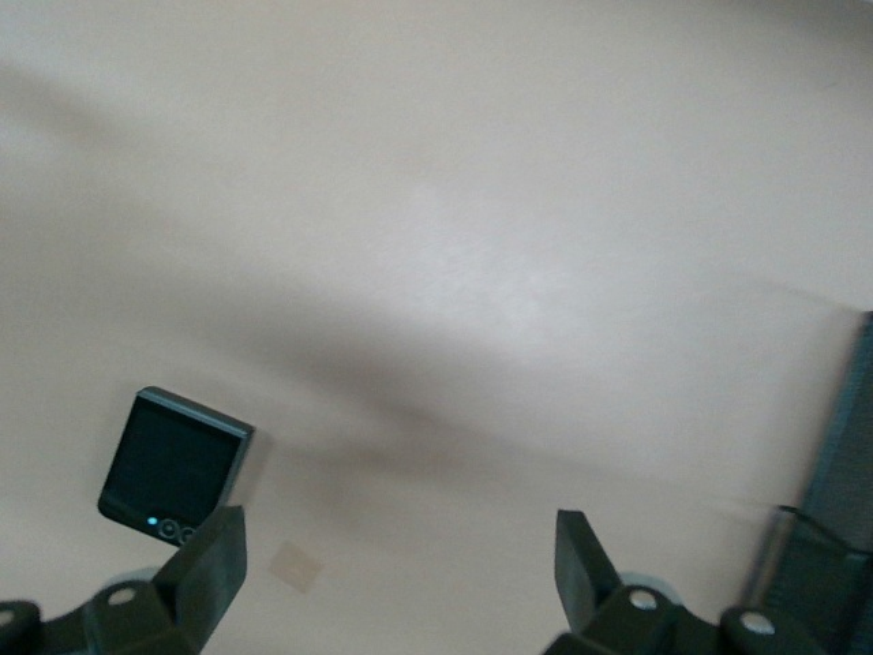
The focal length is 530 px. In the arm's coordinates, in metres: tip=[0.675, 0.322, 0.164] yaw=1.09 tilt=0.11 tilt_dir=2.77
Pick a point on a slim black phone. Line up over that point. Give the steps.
Slim black phone: at (180, 453)
Going straight down, the gripper lands at: (423, 422)
Gap right in the image ≈ -0.151 m
Gap up in the image ≈ -0.016 m
Image right, in the arm's axes = (cos(yaw), sin(yaw)) = (cos(1.09), sin(1.09)) = (0.462, 0.887)
Image up, in the arm's axes = (-sin(yaw), cos(yaw)) = (-0.887, 0.462)
Move = gap right × image right + gap up × image up = -0.151 × (0.462, 0.887) + (-0.016) × (-0.887, 0.462) = (-0.056, -0.141) m
New position = tip + move = (0.675, 0.322) + (-0.056, -0.141) = (0.619, 0.181) m
Distance to move = √((-0.056)² + (-0.141)²) = 0.152 m
Already lined up (within 0.02 m)? 0.152 ≥ 0.02, so no
